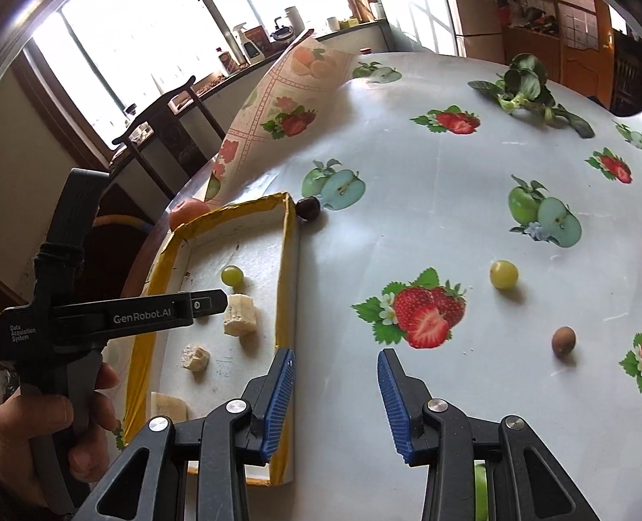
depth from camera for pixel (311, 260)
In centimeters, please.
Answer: Its depth is about 28.2 centimeters.
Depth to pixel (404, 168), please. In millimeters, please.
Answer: Around 294 millimeters.
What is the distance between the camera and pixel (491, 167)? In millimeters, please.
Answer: It's roughly 249 millimeters from the lens.
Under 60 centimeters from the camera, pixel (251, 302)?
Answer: yes
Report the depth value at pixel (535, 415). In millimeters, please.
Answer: Approximately 121 millimeters.
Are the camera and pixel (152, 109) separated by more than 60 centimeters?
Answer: yes
